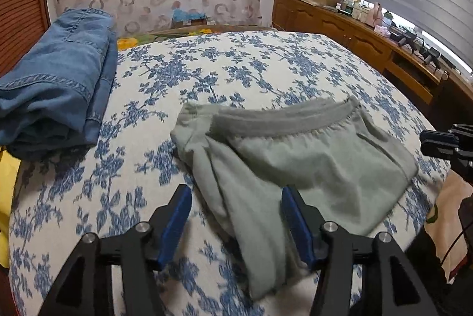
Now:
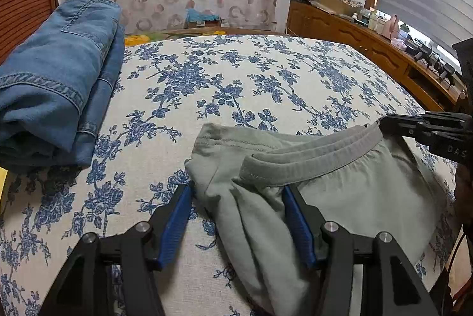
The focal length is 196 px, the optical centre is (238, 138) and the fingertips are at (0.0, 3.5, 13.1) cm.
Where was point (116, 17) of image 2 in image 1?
[109, 26]
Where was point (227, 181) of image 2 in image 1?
[199, 142]
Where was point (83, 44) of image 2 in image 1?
[86, 49]
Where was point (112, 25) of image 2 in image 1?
[107, 33]
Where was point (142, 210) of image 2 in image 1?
[138, 171]
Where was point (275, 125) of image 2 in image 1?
[243, 104]
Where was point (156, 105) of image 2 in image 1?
[147, 96]
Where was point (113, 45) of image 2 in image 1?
[109, 50]
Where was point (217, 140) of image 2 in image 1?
[194, 114]
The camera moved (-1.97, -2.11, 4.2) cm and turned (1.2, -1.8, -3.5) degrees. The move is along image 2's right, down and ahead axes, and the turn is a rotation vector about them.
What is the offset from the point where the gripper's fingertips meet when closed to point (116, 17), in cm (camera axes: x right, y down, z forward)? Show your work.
Match in image 1: (109, 26)
Lens distortion: too large to triangulate
Estimated depth: about 18.8 cm
Right of the camera: about -16.5 cm
Down from the camera: about -16.2 cm
From the fingertips = (right, down, depth) - fingertips = (-16.5, -16.2, 18.8) - (0.0, 3.5, 13.1) = (-16.5, -19.7, 5.7) cm
Between the fingers? no
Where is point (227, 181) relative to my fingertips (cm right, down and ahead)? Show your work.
Match in image 1: (199, 142)
Lens distortion: small
Without the rotation = (199, 142) rotated by (-1.2, 1.8, 3.5) degrees = (205, 144)
Disparity in y = 144 - 181 = -37 px
Pixels from centre = 144 - 138 = 6 px
Depth = (focal length * move down - pixels from centre * move ahead) / disparity = (196 * (-2.11) - 6 * 4.2) / (-37) = (-413.56 - 25.2) / (-37) = -438.76 / (-37) = 11.9 cm
Right of the camera = (x - centre x) * depth / focal length = (227 - 238) * 11.9 / 196 = -0.7 cm
Down from the camera = (y - centre y) * depth / focal length = (181 - 138) * 11.9 / 196 = 2.6 cm
From the fingertips = (right, down, depth) - fingertips = (-0.7, 2.6, 11.9) - (0.0, 3.5, 13.1) = (-0.7, -0.9, -1.2) cm
Between the fingers? maybe
